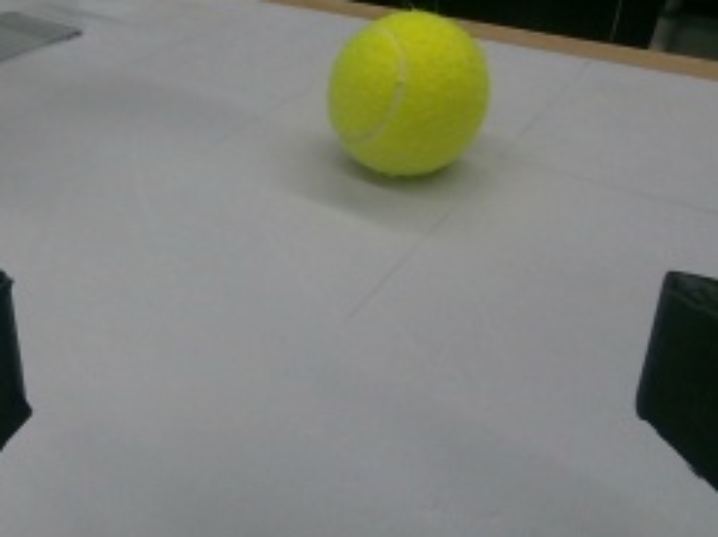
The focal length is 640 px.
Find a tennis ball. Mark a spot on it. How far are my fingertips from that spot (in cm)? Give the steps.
Where the fingertips would meet: at (326, 311), depth ≈ 11.2 cm
Tennis ball: at (407, 80), depth ≈ 23.5 cm
Forward = object depth - fingertip depth = 23.5 - 11.2 = 12.3 cm
Right of the fingertips ≈ 4.0 cm
Down from the fingertips ≈ -7.8 cm
Distance = √(forward² + right² + down²) = √(12.3² + 4.0² + (-7.8)²) = 15.1 cm
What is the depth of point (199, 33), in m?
0.44
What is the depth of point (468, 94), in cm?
24.1
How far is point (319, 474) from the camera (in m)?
0.16
